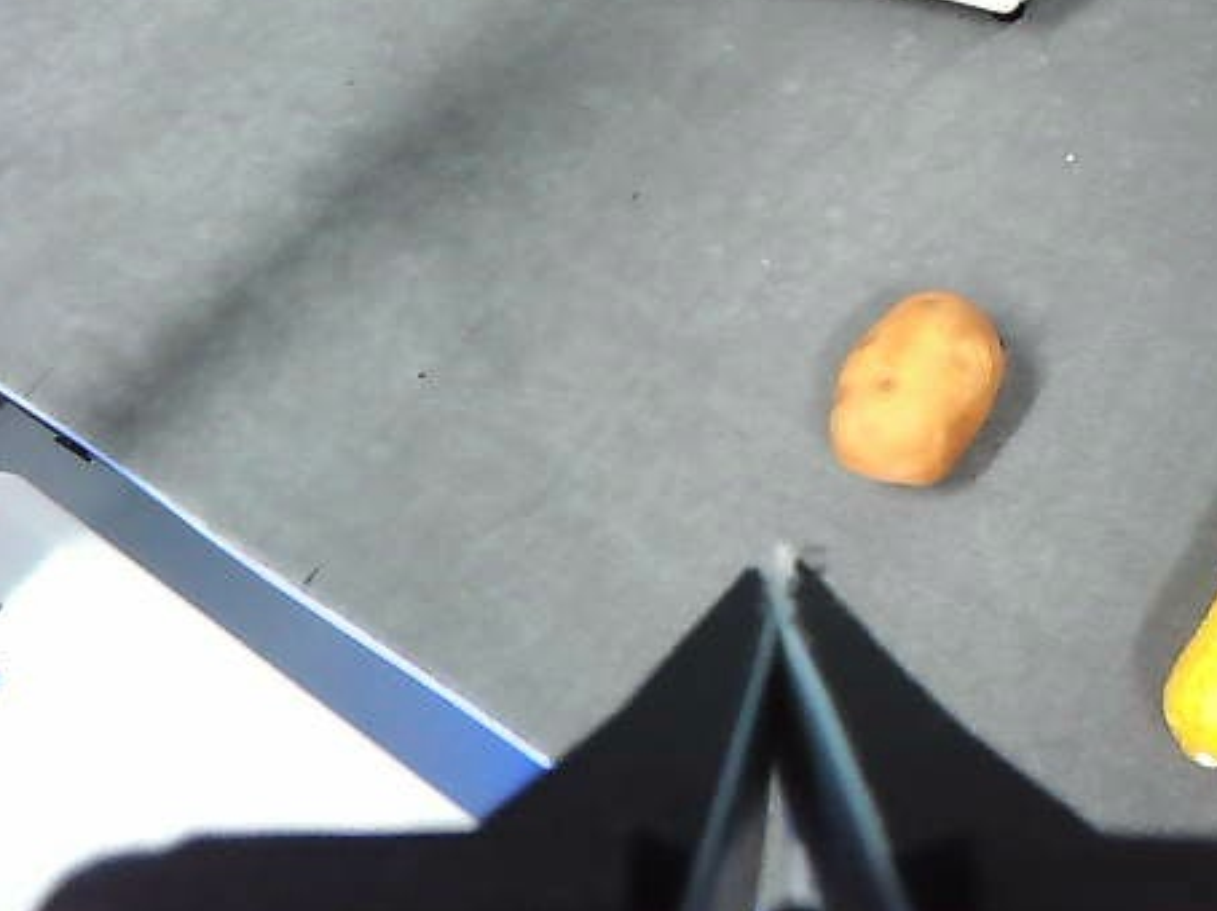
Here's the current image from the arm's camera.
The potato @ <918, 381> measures 6.0 cm across.
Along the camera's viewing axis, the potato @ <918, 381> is 48.2 cm out.
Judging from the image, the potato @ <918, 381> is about 8.4 cm long.
